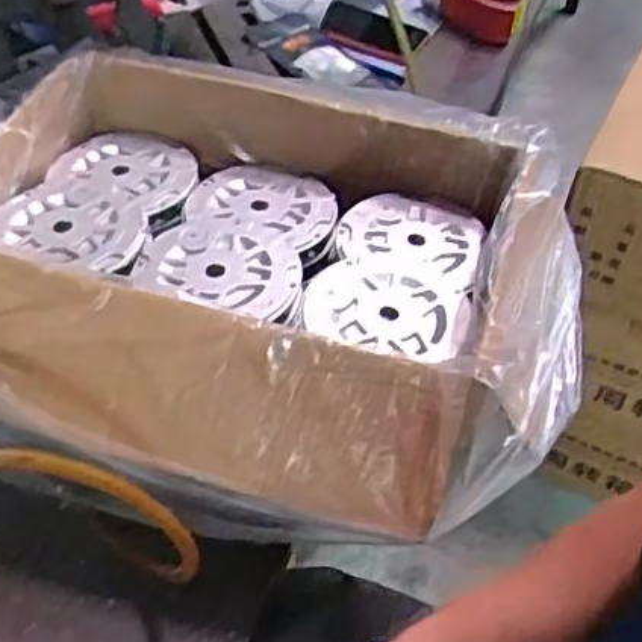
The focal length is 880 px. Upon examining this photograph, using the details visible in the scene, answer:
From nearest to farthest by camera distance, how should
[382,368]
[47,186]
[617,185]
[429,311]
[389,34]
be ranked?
[382,368], [429,311], [47,186], [617,185], [389,34]

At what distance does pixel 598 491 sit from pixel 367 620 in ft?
2.61

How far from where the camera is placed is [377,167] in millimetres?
771

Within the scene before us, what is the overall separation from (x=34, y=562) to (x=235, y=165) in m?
0.40

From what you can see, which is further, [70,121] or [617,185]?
[617,185]

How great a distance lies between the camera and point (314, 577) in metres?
0.76

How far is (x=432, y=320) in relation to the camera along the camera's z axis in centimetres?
68.3

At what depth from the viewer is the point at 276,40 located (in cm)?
106.8

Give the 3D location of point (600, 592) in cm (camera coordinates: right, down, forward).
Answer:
(17.1, 16.6, 53.5)

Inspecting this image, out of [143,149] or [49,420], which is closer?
[49,420]

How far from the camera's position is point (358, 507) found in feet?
2.01

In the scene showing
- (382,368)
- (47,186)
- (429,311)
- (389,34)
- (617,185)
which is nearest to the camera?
(382,368)

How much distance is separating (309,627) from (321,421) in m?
0.22

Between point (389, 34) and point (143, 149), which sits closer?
point (143, 149)

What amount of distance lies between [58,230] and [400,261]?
28.9cm

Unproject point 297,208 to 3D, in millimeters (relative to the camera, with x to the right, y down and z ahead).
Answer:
(-21, -101, 791)

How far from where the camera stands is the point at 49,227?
74.6 cm

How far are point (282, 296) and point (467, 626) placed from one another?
0.29 metres

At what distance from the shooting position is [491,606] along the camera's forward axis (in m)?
0.55

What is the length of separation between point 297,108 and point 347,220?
0.360 feet

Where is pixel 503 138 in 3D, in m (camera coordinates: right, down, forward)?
(0.156, -0.156, 0.747)

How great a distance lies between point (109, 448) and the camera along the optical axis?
0.64 m

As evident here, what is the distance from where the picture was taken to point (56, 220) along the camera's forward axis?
0.75m
